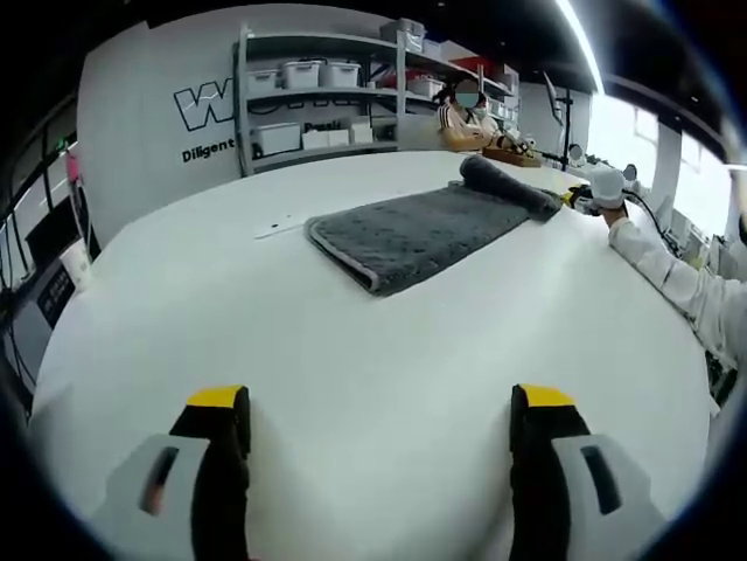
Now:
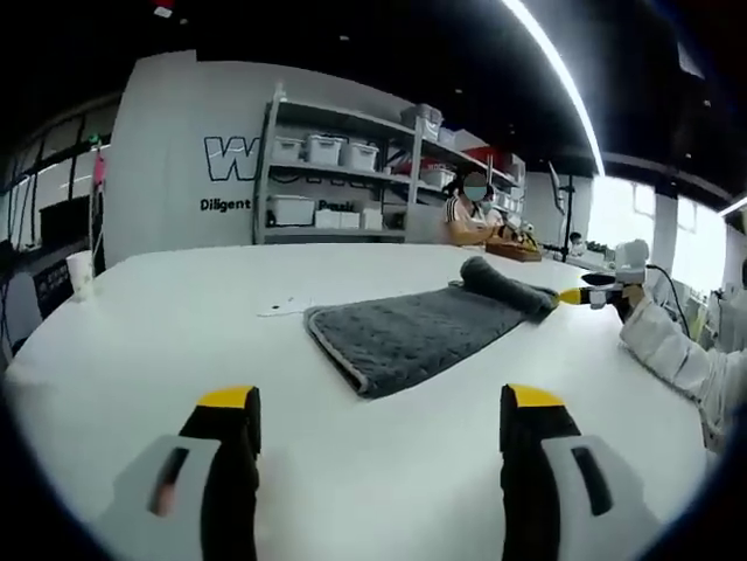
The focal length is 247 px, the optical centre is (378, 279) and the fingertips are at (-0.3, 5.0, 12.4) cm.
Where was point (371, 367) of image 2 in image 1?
[380, 263]
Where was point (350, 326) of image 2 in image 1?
[354, 228]
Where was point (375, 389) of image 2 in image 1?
[386, 285]
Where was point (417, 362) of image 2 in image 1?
[426, 256]
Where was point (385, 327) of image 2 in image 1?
[390, 226]
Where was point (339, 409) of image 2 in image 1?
[351, 310]
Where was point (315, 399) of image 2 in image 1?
[326, 304]
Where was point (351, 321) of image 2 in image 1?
[354, 224]
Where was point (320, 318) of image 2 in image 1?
[321, 226]
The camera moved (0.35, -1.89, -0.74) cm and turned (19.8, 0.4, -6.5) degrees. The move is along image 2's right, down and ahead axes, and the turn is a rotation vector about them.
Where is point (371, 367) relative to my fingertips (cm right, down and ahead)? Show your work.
Same point in image 1: (380, 263)
Lens distortion: too large to triangulate
Depth: about 20.5 cm
Right of the camera: about -0.6 cm
Down from the camera: about 7.6 cm
From the fingertips = (right, down, depth) - fingertips = (-0.6, 7.6, 20.5) - (-0.3, 5.0, 12.4) = (-0.3, 2.6, 8.1) cm
If I closed now, would that point be between the fingertips? no
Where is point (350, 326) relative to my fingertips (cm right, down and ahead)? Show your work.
Same point in image 1: (354, 228)
Lens distortion: too large to triangulate
Depth: about 28.0 cm
Right of the camera = (x - centre x) * depth / focal length = (350 - 378) * 28.0 / 247 = -3.2 cm
Down from the camera = (y - centre y) * depth / focal length = (326 - 279) * 28.0 / 247 = 5.3 cm
From the fingertips = (right, down, depth) - fingertips = (-3.2, 5.3, 28.0) - (-0.3, 5.0, 12.4) = (-2.9, 0.3, 15.6) cm
If I closed now, would that point be between the fingertips? no
